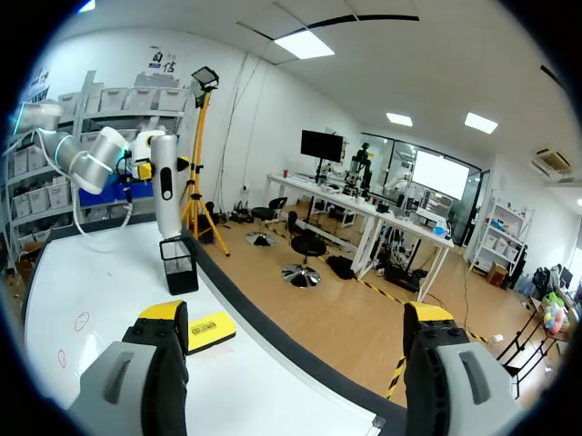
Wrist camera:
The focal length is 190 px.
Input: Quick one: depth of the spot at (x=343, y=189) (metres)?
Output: 2.45 metres
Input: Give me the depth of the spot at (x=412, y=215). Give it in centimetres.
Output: 185 centimetres
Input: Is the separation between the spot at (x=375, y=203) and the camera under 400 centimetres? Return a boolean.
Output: true
